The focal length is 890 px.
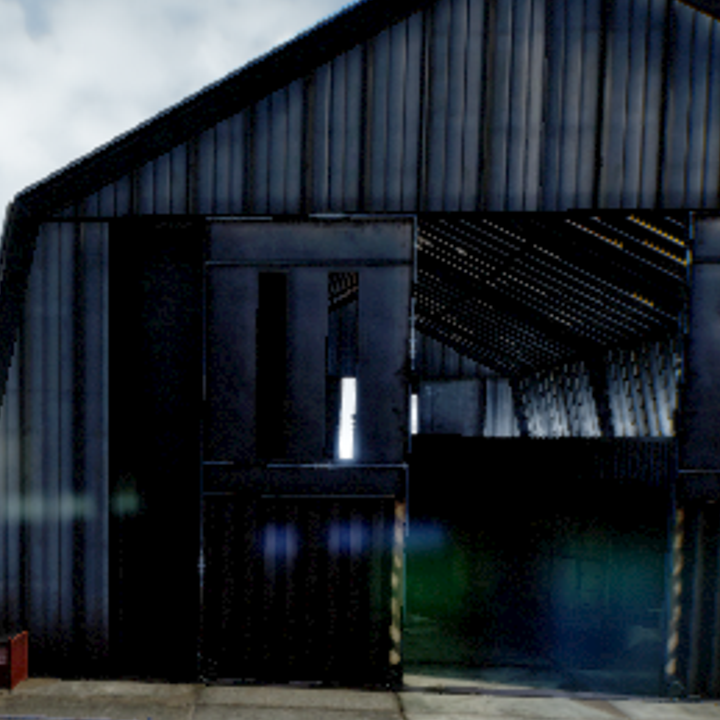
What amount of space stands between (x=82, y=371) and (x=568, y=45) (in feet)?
41.2

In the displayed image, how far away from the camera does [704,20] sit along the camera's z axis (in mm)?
21853

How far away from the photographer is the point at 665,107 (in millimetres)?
21628

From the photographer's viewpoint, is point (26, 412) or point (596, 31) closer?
point (26, 412)

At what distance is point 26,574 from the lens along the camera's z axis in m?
19.3

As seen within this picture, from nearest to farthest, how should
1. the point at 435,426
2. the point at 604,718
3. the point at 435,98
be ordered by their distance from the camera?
the point at 604,718 < the point at 435,98 < the point at 435,426

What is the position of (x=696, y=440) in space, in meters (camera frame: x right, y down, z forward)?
(7.00, 1.94, 20.84)

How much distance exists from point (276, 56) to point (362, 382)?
7.28m

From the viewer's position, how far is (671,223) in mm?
33519

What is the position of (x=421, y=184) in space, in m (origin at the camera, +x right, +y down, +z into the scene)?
(1.10, -3.62, 21.01)

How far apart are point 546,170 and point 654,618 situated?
38.7 ft

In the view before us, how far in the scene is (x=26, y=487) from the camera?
1952cm

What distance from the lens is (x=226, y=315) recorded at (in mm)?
20183

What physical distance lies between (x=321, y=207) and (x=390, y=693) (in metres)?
10.9

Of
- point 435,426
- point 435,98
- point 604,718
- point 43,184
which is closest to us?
point 604,718

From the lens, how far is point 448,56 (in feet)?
70.0

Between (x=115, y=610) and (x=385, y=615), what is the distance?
6.18 m

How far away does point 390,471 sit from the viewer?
20191 millimetres

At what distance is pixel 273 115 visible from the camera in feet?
68.4

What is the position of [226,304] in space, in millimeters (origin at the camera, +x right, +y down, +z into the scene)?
(-3092, -1157, 20196)

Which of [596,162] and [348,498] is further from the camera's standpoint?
[596,162]

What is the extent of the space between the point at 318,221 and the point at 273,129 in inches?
89.3

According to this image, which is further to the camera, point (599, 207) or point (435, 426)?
point (435, 426)
